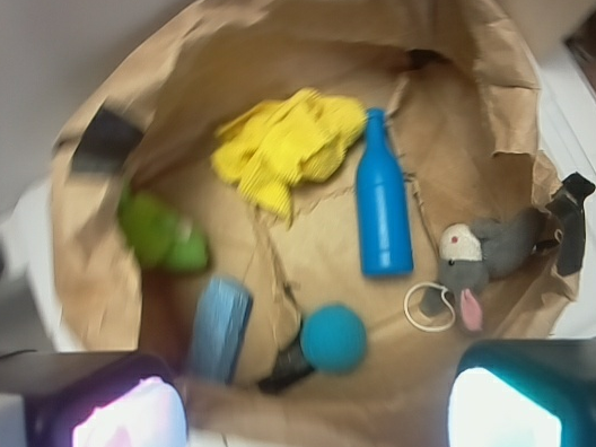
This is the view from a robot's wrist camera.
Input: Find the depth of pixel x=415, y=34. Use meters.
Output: 0.220 m
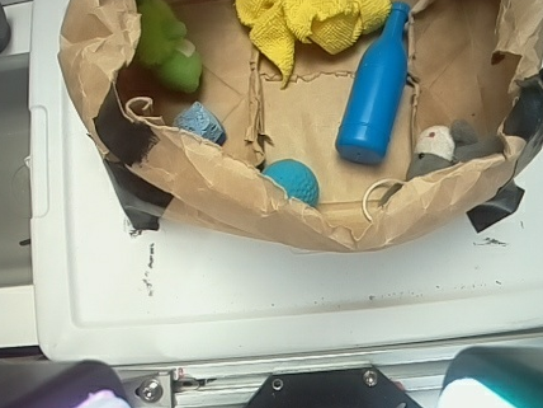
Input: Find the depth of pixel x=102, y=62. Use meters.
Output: 0.200 m
